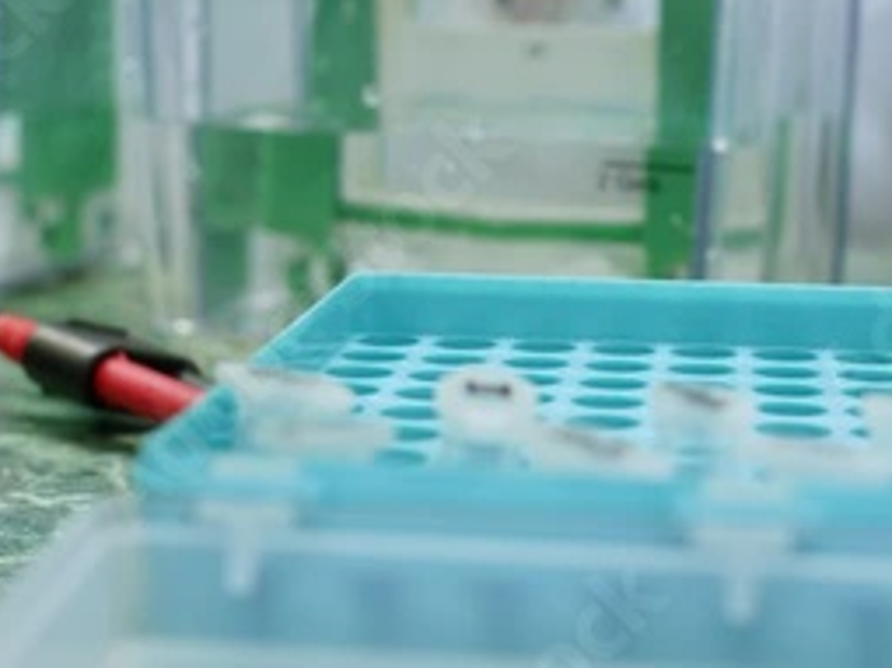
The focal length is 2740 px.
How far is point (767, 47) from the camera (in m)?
0.55
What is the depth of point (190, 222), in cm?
60.2
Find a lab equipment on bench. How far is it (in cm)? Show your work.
Position in the image: (487, 82)
Edge pixels: (131, 103), (851, 61)
Size in the image = sqrt((851 - 131)**2 + (103 - 61)**2) = 721 px
Actual size ~ 15.2 cm
Depth = focal length * actual size / size in the image = 2740 * 15.2 / 721 = 57.8 cm
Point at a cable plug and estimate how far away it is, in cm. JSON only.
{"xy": [99, 365], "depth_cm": 49.4}
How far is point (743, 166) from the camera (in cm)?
55.6
